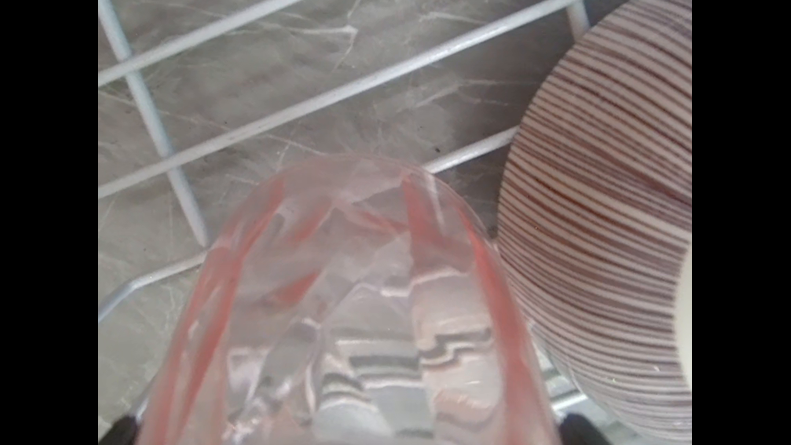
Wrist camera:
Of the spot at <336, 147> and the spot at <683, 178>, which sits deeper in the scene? The spot at <336, 147> is more distant.
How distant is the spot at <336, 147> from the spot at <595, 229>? Around 8.0 cm.
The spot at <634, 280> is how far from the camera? Close to 10.5 cm.
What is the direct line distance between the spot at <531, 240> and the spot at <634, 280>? Best guess: 2.1 cm.
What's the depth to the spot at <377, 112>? I'd say 15.7 cm.
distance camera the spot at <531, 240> It's roughly 11.7 cm from the lens.
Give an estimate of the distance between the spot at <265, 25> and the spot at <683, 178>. My estimate is 11.1 cm.
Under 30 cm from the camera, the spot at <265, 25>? Yes
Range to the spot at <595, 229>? The depth is 10.8 cm.
